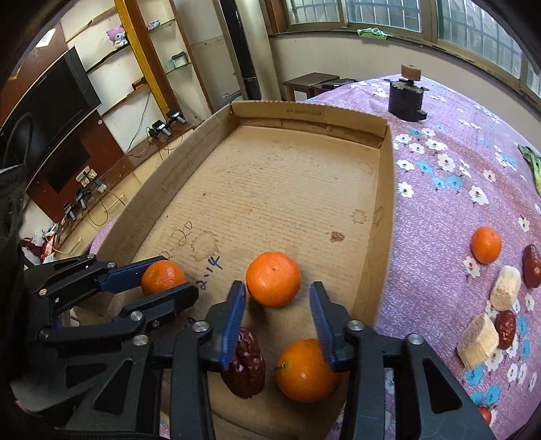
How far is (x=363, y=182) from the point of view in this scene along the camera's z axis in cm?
18.0

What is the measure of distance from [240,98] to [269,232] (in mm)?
2158

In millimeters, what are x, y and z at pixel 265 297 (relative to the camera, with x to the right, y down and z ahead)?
(-6, 37, 116)

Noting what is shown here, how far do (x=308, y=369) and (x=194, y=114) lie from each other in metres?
2.128

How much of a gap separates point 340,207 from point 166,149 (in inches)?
62.68

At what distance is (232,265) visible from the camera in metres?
0.150

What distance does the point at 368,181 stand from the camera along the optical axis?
180 mm

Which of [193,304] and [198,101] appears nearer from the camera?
[193,304]

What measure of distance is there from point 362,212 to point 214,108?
6.903ft

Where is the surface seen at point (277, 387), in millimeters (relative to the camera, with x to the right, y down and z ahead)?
(1, 95, 103)

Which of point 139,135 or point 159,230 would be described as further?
point 139,135

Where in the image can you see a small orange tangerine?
[486,244]

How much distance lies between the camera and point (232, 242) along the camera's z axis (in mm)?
160

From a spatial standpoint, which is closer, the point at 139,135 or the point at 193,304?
the point at 193,304

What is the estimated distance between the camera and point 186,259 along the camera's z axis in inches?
6.21

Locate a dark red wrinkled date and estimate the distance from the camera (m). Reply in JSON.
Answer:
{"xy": [245, 367], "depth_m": 0.091}

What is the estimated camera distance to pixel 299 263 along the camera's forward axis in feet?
0.477

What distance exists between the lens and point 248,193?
7.33 inches

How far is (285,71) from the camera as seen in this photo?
5.003 ft
